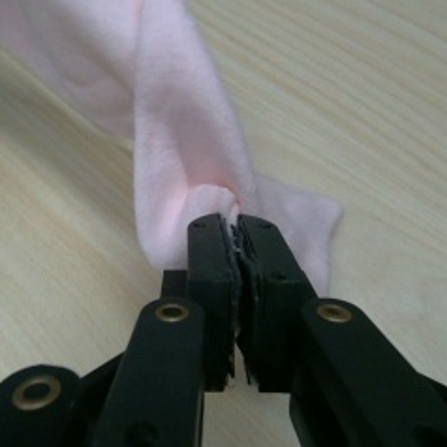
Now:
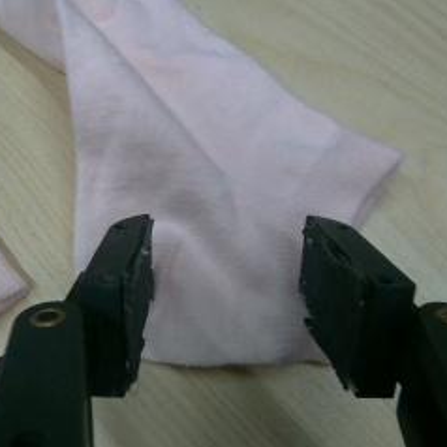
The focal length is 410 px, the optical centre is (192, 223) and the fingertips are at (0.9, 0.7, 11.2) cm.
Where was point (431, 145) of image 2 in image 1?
[428, 279]
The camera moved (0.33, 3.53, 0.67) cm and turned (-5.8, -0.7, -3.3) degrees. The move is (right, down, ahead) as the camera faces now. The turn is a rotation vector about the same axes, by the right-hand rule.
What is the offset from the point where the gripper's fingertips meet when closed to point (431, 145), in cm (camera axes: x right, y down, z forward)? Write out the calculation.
Same point in image 1: (428, 279)
Lens distortion: small
With the camera's turn undone = (428, 279) rotated by (5.8, 0.7, 3.3) degrees = (430, 251)
Parallax in y = 251 - 145 = 106 px
Pixels from centre = 251 - 223 = 28 px
Depth = (focal length * move down - pixels from centre * move ahead) / parallax = (410 * 3.53 - 28 * 0.67) / 106 = (1447.3 - 18.76) / 106 = 1428.54 / 106 = 13.5 cm
Right of the camera = (x - centre x) * depth / focal length = (431 - 192) * 13.5 / 410 = 7.9 cm
Down from the camera = (y - centre y) * depth / focal length = (145 - 223) * 13.5 / 410 = -2.6 cm
Offset = (right, down, depth) - fingertips = (7.9, -2.6, 13.5) - (0.9, 0.7, 11.2) = (7.0, -3.3, 2.3) cm
Between the fingers? no
